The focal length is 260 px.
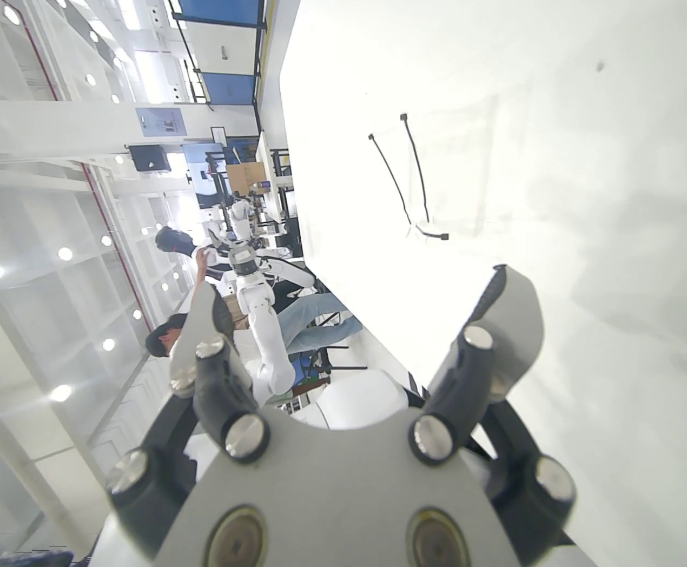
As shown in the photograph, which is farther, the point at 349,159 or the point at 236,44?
the point at 236,44

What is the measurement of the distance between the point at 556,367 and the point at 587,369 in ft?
0.054

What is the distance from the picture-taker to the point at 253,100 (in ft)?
15.116

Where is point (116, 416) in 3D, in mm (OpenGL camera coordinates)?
(-3619, -2109, -4063)

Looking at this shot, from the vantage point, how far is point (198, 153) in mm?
4651

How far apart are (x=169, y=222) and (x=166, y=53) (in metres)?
3.072

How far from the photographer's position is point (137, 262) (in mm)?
4850

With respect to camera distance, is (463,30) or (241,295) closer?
(463,30)

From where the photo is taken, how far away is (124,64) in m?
4.237

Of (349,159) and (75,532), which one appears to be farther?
(75,532)

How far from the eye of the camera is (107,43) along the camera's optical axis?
3.966 meters

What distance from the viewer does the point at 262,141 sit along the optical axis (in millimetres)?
1571

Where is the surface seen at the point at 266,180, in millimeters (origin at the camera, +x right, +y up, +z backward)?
(-569, 796, -1819)

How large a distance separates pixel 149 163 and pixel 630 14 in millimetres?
6612

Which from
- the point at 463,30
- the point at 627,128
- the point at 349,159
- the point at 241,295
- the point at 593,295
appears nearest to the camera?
the point at 627,128

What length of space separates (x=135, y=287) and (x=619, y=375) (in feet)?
20.987

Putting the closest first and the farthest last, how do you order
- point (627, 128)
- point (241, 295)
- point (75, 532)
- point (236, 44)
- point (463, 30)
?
point (627, 128), point (463, 30), point (241, 295), point (236, 44), point (75, 532)

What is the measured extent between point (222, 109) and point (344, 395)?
6.056m

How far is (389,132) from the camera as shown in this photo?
26.5cm

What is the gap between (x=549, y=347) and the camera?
0.522 feet

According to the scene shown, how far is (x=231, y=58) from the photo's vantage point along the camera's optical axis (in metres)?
3.415

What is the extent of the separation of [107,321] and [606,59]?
5.903 metres

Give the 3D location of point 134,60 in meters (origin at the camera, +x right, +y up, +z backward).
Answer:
(-3.649, 3.929, -4.062)
